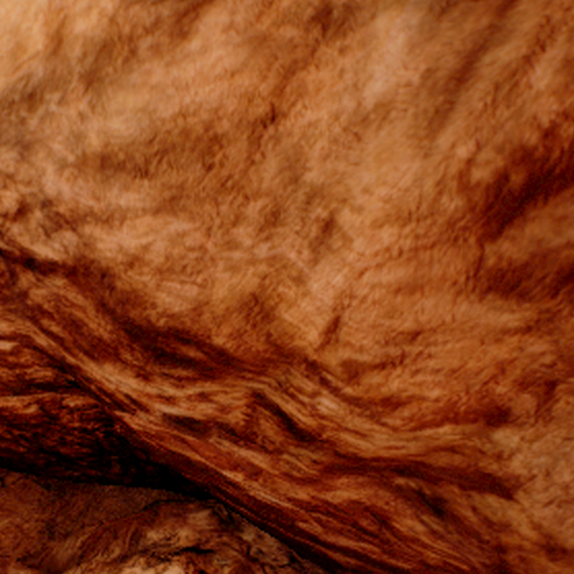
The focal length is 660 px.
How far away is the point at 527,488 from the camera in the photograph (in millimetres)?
8549

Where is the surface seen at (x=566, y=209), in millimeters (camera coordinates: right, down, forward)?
(2780, -701, 7403)

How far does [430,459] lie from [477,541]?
1.52m

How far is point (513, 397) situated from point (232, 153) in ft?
14.3

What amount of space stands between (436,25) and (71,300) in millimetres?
5624

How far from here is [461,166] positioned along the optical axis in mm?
7063

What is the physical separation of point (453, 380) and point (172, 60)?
4.69 metres

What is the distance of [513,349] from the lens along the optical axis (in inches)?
311

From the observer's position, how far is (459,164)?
278 inches

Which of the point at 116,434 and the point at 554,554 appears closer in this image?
the point at 554,554

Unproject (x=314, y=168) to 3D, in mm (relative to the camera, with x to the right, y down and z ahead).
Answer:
(249, -1212, 7529)

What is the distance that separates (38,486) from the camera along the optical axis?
56.2 feet

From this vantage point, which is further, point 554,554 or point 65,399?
point 65,399

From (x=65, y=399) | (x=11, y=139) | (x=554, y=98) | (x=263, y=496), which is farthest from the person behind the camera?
(x=65, y=399)

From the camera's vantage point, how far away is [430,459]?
29.1 ft

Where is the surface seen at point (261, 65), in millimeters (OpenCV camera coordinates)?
(-322, -2215, 7302)

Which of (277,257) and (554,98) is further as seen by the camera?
(277,257)

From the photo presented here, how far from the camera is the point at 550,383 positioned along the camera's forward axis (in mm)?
8162

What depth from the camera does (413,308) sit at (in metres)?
7.62

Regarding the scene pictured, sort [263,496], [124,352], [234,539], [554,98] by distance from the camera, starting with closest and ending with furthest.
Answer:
[554,98], [124,352], [263,496], [234,539]

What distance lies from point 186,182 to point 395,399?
354 centimetres

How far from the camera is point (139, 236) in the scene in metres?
7.80

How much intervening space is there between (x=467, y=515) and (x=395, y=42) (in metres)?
5.96
